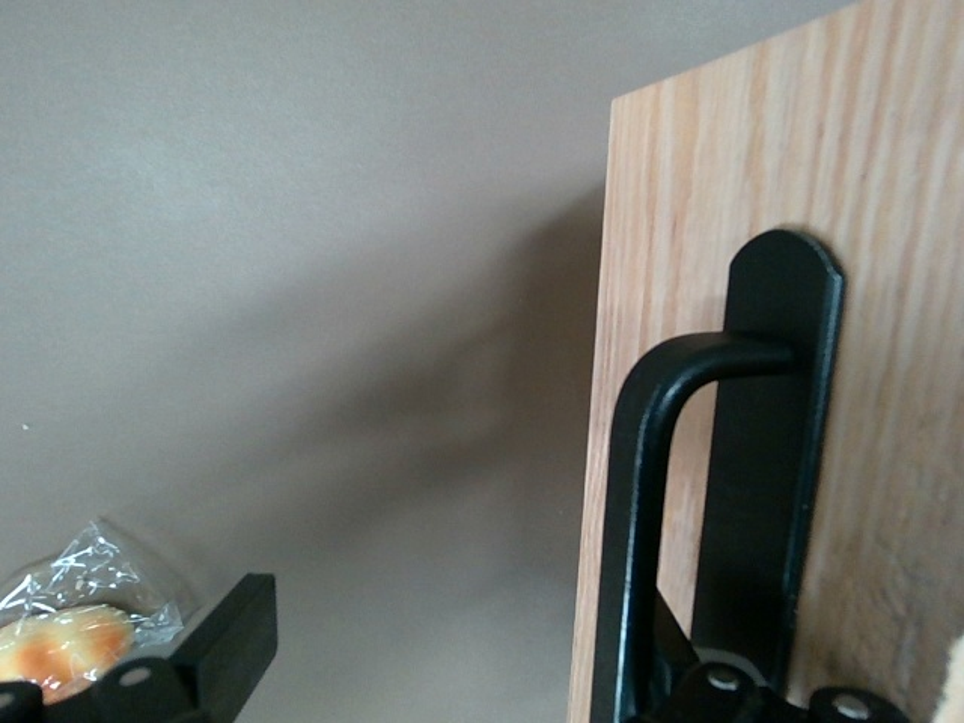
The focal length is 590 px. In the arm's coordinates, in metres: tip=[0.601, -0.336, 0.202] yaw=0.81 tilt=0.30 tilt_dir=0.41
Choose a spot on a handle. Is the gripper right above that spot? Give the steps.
Handle: pixel (640, 499)
Spot straight below the gripper: (374, 373)
Gap right in the picture ≈ 0.029 m
Gap up in the picture ≈ 0.039 m, ignoring height (the point only appears below the landing spot because of the viewpoint)
Picture right, in the arm's axes = (cos(yaw), sin(yaw)) = (cos(0.81), sin(0.81)) = (0.689, 0.724)
Picture up, in the arm's axes = (-sin(yaw), cos(yaw)) = (-0.724, 0.689)
Move = gap right × picture right + gap up × picture up = 0.029 × (0.689, 0.724) + 0.039 × (-0.724, 0.689) = (-0.008, 0.048) m
Goal = tip + move = (0.601, -0.336) + (-0.008, 0.048) = (0.593, -0.288) m
Distance to move = √((-0.008)² + 0.048²) = 0.049 m
Lined up (within 0.02 m)? 0.049 ≥ 0.02, so no
